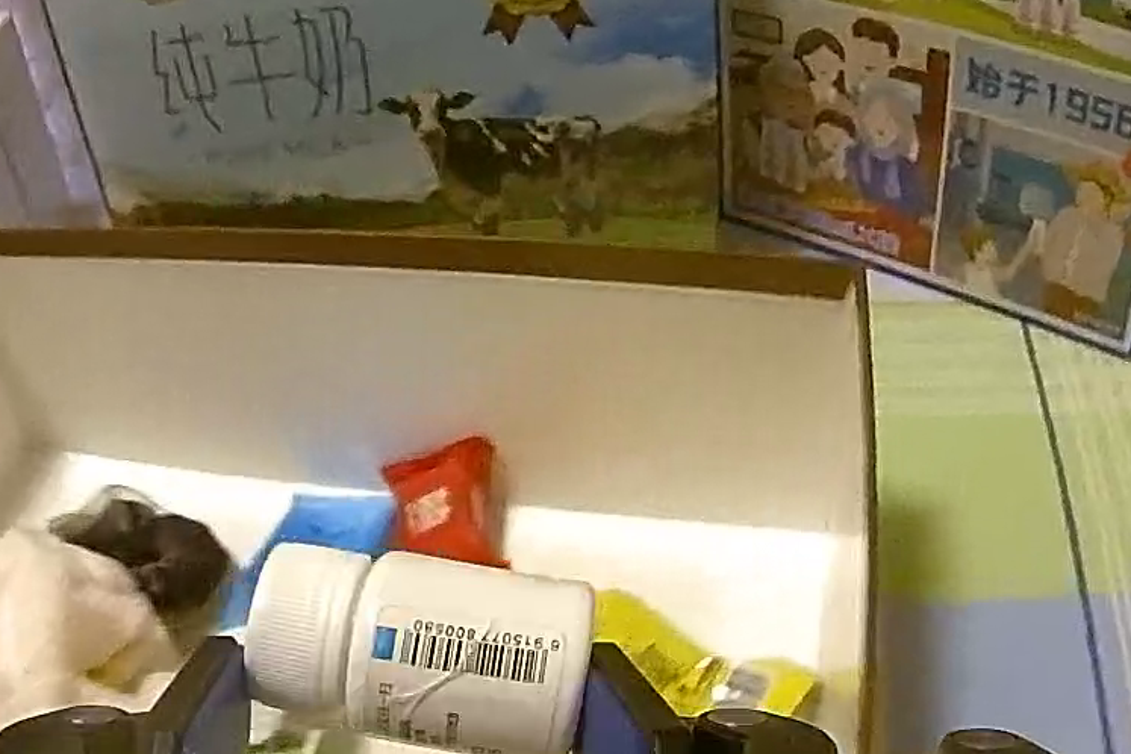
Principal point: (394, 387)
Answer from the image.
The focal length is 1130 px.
[request] Determine the vector, in mm, from the camera's origin to the white plastic pill bottle, with components along x right, y down, z forward.
[reply] [1, 28, 126]
